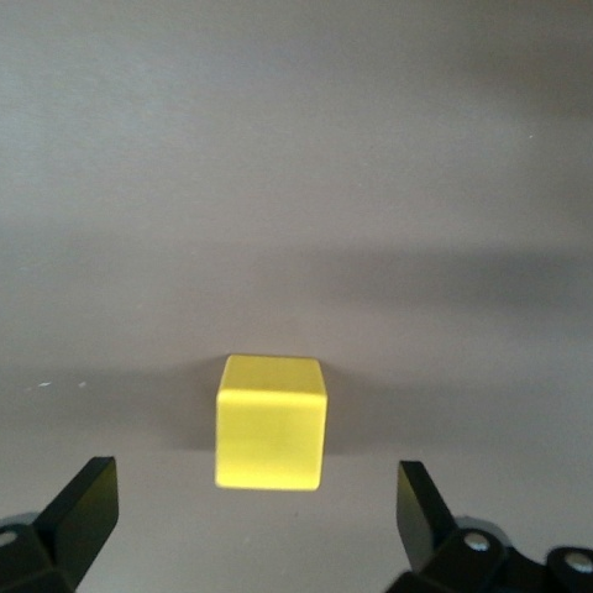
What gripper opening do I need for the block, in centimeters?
5.2
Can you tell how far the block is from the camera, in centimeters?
22.4
